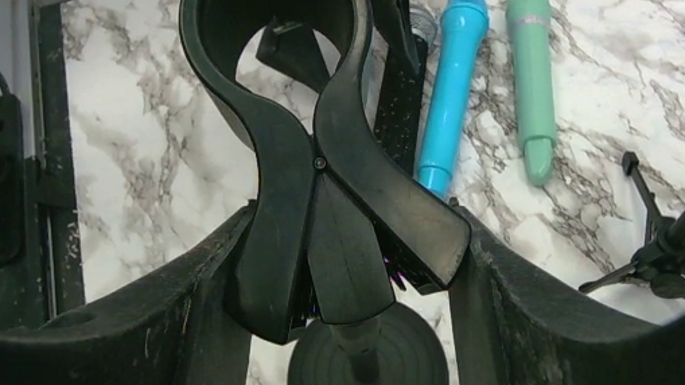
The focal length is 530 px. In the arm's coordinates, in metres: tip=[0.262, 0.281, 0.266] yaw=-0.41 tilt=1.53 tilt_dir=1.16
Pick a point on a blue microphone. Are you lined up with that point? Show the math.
Blue microphone: pixel (464, 15)
Going straight down, the gripper lands at: (356, 219)
Error right in the picture ≈ 0.087 m
Error up in the picture ≈ 0.340 m
Picture right, in the arm's axes = (cos(yaw), sin(yaw)) = (cos(-0.41), sin(-0.41)) = (0.917, -0.399)
Picture up, in the arm's axes = (-sin(yaw), cos(yaw)) = (0.399, 0.917)
Move = error right · picture right + error up · picture up = 0.087 · (0.917, -0.399) + 0.340 · (0.399, 0.917) = (0.215, 0.277) m
Goal = tip + move = (0.262, 0.281) + (0.215, 0.277) = (0.477, 0.558) m
Length of the move = √(0.215² + 0.277²) = 0.351 m
Lined up (within 0.02 m)? 0.351 ≥ 0.02, so no
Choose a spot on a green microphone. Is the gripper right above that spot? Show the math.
Green microphone: pixel (528, 11)
Going straight down, the gripper lands at: (356, 219)
Error right in the picture ≈ 0.150 m
Error up in the picture ≈ 0.347 m
Picture right, in the arm's axes = (cos(yaw), sin(yaw)) = (cos(-0.41), sin(-0.41)) = (0.917, -0.399)
Picture up, in the arm's axes = (-sin(yaw), cos(yaw)) = (0.399, 0.917)
Move = error right · picture right + error up · picture up = 0.150 · (0.917, -0.399) + 0.347 · (0.399, 0.917) = (0.276, 0.258) m
Goal = tip + move = (0.262, 0.281) + (0.276, 0.258) = (0.538, 0.539) m
Length of the move = √(0.276² + 0.258²) = 0.378 m
Lined up (within 0.02 m)? 0.378 ≥ 0.02, so no
